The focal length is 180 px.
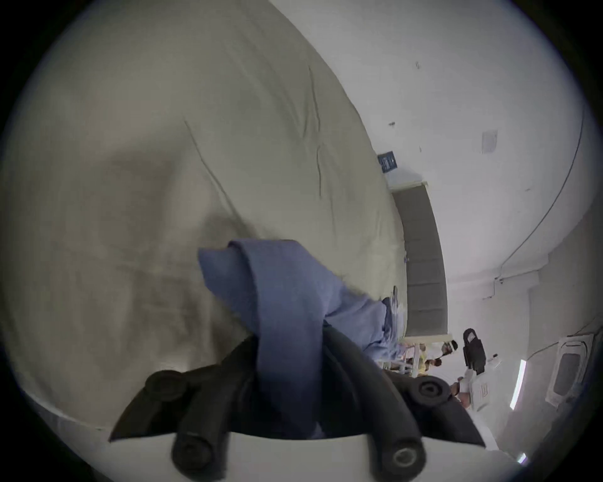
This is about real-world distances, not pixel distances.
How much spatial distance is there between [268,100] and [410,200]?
1393 millimetres

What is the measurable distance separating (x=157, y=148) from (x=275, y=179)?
0.102m

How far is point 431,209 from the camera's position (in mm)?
1087

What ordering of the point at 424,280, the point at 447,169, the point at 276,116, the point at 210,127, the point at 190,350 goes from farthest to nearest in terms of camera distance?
the point at 447,169
the point at 424,280
the point at 276,116
the point at 210,127
the point at 190,350

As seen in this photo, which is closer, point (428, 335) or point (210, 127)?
point (210, 127)

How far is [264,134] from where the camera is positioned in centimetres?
14.6

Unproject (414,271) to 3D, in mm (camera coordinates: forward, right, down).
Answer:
(1000, 729, 194)

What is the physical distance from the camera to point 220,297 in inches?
3.87

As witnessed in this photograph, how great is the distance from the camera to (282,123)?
0.559ft

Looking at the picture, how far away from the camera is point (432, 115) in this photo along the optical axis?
0.725 metres

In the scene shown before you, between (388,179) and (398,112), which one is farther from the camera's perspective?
(388,179)

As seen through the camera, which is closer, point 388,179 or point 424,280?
point 424,280

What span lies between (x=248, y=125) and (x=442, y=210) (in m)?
2.087

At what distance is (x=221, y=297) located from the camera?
3.88 inches

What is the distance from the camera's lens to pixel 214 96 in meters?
0.098

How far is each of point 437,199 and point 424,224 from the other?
0.657 m

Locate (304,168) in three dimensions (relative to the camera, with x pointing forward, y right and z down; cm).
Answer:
(20.0, 0.3, -8.7)

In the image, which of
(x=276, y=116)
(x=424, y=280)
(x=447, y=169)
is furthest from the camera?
(x=447, y=169)

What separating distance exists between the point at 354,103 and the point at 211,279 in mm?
1155

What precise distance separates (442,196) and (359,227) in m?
1.666

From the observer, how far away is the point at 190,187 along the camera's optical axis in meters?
0.089

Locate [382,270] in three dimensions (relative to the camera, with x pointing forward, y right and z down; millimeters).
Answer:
(531, 261, 91)

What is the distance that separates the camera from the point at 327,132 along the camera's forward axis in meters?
0.281
